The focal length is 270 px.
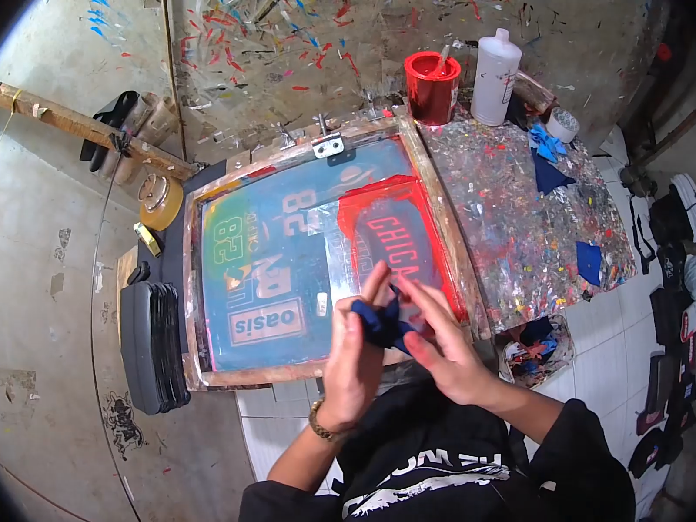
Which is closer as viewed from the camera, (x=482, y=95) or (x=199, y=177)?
(x=482, y=95)

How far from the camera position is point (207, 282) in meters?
0.53

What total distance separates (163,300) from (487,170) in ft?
2.44

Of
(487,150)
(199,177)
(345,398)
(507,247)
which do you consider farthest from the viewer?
(199,177)

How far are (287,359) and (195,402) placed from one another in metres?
0.81

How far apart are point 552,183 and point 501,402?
456 mm

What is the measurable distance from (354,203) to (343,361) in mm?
337

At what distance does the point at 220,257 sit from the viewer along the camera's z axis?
1.772 feet

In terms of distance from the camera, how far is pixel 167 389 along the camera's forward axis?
1.426 ft

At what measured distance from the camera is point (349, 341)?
233 millimetres

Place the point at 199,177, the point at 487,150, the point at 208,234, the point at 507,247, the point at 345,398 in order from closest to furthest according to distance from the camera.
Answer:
the point at 345,398
the point at 507,247
the point at 487,150
the point at 208,234
the point at 199,177

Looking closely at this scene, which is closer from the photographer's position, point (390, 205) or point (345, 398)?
point (345, 398)

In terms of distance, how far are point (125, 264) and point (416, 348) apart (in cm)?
88.0

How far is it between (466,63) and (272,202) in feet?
1.86

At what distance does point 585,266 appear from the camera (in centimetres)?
36.8

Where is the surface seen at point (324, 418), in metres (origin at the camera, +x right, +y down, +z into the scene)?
(-0.025, 0.164, 0.246)

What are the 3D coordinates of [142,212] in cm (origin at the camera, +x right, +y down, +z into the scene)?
(-57.1, -13.7, 57.5)

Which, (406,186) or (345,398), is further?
(406,186)

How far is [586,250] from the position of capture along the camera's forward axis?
0.38 metres

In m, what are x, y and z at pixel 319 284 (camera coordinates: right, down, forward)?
(-0.051, 0.042, 0.475)

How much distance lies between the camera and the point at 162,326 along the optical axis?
0.48 meters

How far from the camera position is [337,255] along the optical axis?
0.48 m

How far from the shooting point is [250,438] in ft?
3.48
